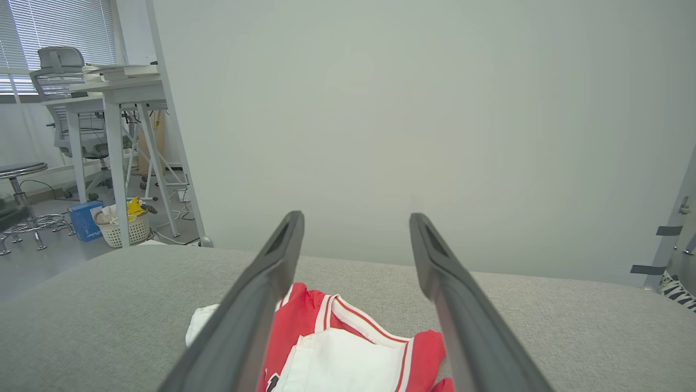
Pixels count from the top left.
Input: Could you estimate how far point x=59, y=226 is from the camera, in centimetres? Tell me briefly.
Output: It's roughly 163.6 cm from the lens.
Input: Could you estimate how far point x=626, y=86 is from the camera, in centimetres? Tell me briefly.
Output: It's roughly 44.4 cm from the lens.
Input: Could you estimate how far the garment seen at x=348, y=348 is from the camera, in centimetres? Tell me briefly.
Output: It's roughly 27.1 cm from the lens.
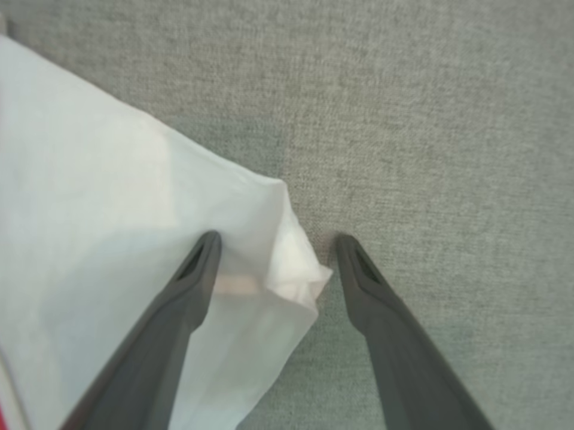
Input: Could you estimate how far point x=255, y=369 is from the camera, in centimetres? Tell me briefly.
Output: It's roughly 10.2 cm from the lens.
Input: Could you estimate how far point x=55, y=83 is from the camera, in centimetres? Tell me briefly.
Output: It's roughly 7.2 cm from the lens.
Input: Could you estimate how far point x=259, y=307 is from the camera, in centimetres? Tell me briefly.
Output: It's roughly 9.7 cm from the lens.
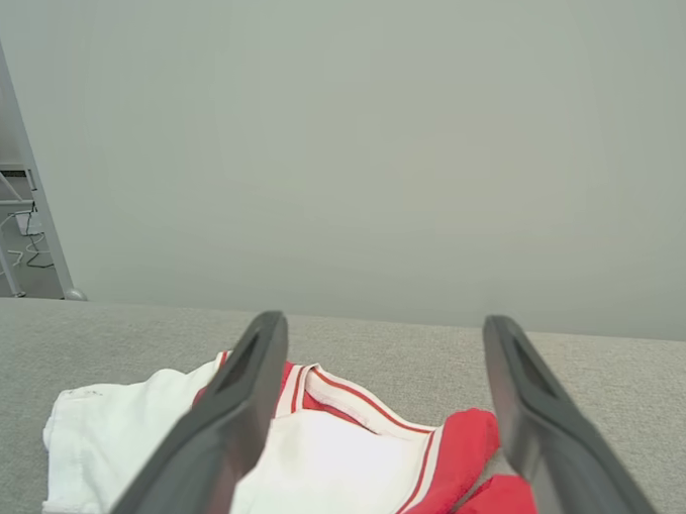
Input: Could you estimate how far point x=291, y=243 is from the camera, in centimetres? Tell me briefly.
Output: It's roughly 72.5 cm from the lens.
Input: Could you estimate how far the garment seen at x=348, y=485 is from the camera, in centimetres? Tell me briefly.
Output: It's roughly 26.1 cm from the lens.
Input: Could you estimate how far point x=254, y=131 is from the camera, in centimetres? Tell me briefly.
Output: It's roughly 67.9 cm from the lens.
